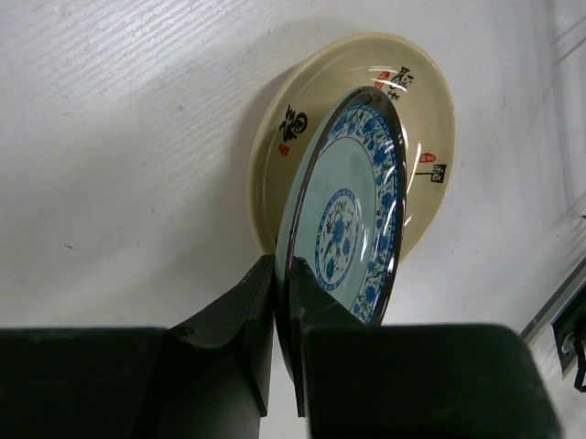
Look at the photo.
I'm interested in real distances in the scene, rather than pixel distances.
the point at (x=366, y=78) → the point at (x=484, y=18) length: 12 centimetres
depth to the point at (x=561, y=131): 33 centimetres
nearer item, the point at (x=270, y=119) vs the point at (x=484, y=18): The point at (x=270, y=119)
